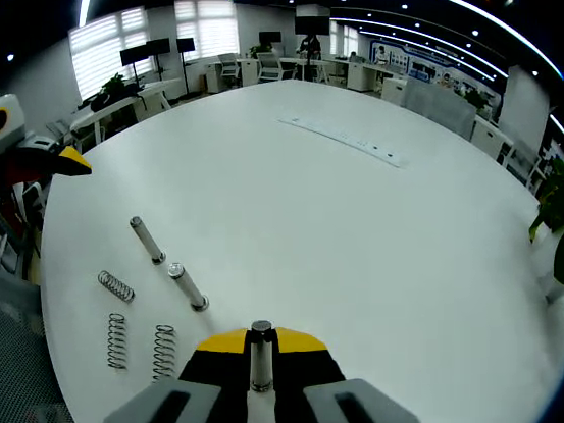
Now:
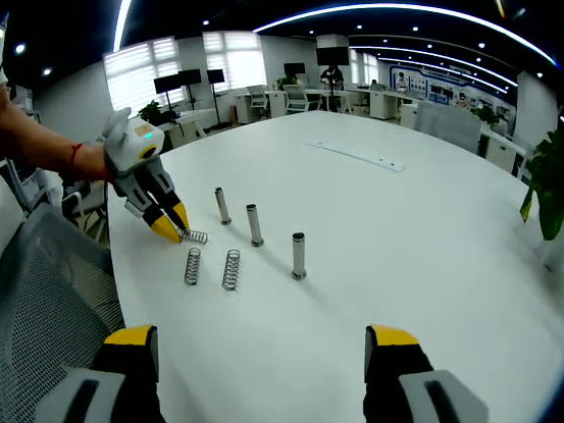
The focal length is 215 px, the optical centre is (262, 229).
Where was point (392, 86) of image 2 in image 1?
[371, 59]
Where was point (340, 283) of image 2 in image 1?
hidden
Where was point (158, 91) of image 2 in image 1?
[124, 63]
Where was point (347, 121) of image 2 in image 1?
[328, 94]
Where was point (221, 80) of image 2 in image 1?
[191, 48]
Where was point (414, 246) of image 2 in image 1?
[427, 301]
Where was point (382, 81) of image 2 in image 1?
[362, 53]
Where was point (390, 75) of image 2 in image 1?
[370, 49]
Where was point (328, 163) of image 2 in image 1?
[308, 151]
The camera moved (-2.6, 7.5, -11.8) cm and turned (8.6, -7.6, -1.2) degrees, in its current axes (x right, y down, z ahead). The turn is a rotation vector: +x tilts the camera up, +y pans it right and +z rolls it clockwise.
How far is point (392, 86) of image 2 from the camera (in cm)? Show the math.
Same point in image 1: (371, 59)
Lens distortion: too large to triangulate
Depth ~ 536.1 cm
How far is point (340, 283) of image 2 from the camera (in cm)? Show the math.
Same point in image 1: hidden, so can't triangulate
Depth ~ 22.2 cm
